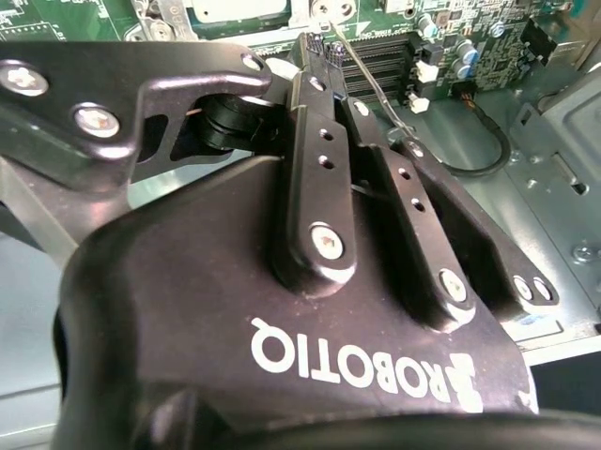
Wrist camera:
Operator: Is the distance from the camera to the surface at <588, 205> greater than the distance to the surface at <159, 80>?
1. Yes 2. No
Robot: 1
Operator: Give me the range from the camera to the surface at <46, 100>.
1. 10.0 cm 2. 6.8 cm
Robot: 2
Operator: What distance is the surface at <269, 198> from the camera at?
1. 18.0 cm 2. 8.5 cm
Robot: 2
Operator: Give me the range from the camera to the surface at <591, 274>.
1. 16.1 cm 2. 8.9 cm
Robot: 1
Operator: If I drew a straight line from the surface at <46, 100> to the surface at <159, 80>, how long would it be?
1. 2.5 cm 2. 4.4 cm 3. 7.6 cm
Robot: 1
